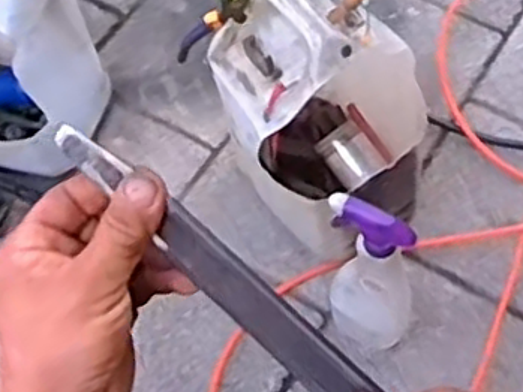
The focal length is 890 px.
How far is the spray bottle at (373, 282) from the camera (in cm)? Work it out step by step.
Opposite edges: (368, 203), (368, 350)
Real span ≈ 15.5 cm
Span in pixels = 350 - 203 = 147 px
Depth = focal length * real span / span in pixels = 890 * 15.5 / 147 = 93.8 cm
